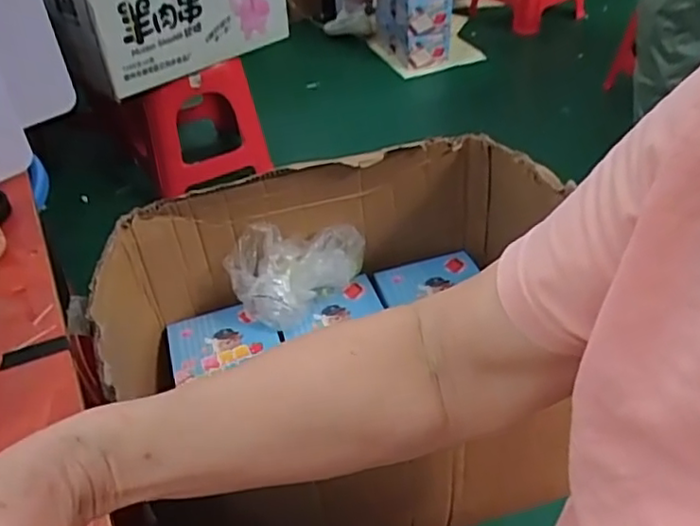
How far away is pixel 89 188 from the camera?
1820 mm

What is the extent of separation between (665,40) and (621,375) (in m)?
1.48

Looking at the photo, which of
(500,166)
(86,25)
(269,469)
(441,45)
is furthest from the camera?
(441,45)

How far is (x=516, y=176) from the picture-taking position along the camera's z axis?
0.80 meters

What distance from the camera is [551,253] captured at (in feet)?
0.97

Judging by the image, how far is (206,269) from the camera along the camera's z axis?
889mm

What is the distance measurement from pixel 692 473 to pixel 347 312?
0.67 m

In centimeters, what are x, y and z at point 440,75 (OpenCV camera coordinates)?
(35.3, -73.4, 248.8)

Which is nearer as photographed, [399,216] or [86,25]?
[399,216]

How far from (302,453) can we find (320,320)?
552 millimetres

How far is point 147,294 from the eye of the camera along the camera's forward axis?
83.2 cm

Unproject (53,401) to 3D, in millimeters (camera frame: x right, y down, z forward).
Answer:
(-226, 106, 486)

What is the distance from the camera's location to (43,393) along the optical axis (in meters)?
0.49

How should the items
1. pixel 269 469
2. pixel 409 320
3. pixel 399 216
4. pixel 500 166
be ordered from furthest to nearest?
pixel 399 216 → pixel 500 166 → pixel 409 320 → pixel 269 469

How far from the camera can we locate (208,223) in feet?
2.77

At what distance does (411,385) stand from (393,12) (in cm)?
254.8

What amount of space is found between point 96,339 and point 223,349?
23.8cm

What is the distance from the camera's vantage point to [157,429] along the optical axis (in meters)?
0.30

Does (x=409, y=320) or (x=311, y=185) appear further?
(x=311, y=185)

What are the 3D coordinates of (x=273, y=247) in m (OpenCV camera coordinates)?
(-0.104, -0.021, 0.868)

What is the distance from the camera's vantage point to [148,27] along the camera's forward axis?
143.5 cm

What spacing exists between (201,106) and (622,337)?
6.221 feet
